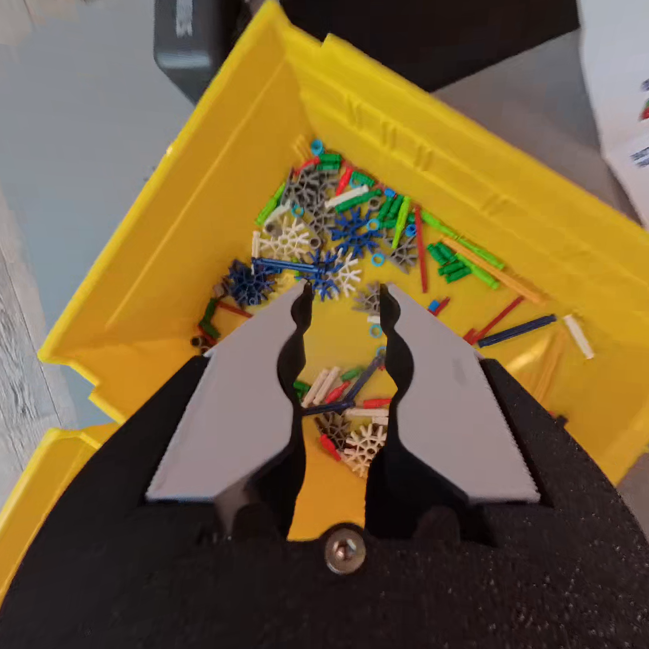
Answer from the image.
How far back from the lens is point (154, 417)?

Around 0.081 m

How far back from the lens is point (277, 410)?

Around 0.081 m

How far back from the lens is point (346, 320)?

Around 0.264 m

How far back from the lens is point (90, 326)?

Around 0.205 m

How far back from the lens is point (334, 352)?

Around 0.265 m

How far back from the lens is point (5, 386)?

Around 1.173 m

